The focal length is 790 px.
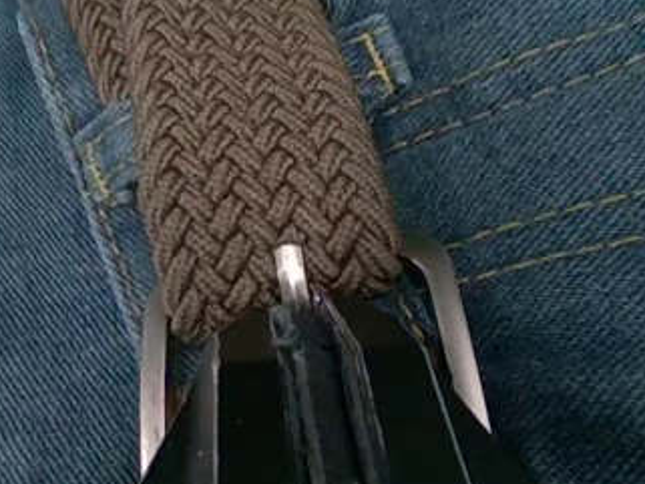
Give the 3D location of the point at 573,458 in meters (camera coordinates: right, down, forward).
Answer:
(0.029, 0.025, 0.094)

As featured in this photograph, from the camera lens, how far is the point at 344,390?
0.233 feet

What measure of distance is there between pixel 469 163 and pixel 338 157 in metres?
0.02

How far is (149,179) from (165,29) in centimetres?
2.3

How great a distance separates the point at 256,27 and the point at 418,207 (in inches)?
1.34

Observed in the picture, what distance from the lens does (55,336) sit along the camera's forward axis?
122mm

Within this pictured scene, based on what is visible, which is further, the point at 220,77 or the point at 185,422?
the point at 220,77

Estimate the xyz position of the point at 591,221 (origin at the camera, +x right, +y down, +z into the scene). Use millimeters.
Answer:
(35, -3, 105)

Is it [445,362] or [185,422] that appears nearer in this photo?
[185,422]

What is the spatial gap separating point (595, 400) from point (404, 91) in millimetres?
51

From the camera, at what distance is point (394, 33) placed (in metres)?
0.12

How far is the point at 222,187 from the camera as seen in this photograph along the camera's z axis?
9.8 cm

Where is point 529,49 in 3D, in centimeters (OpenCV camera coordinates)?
(3.0, -2.8, 11.8)

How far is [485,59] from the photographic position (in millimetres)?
119

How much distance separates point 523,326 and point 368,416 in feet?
0.14

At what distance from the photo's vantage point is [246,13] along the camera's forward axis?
0.358ft

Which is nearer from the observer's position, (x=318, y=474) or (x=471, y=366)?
(x=318, y=474)

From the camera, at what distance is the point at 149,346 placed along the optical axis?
0.341ft

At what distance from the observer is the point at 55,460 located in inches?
4.41

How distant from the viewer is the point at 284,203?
9.7 centimetres

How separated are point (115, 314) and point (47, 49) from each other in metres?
0.06
